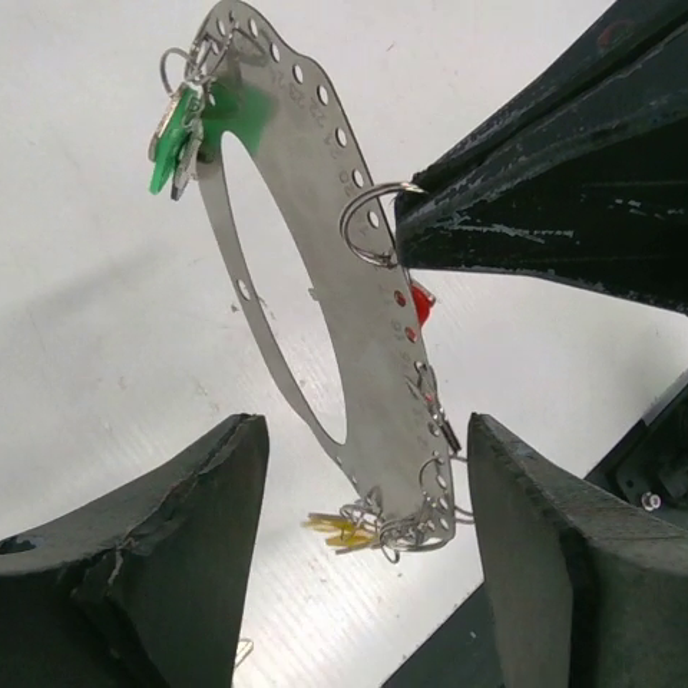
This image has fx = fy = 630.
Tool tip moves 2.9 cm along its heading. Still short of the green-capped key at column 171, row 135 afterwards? yes
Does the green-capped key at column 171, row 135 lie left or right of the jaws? Left!
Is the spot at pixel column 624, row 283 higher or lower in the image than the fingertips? Higher
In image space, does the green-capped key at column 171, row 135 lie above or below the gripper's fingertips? Above
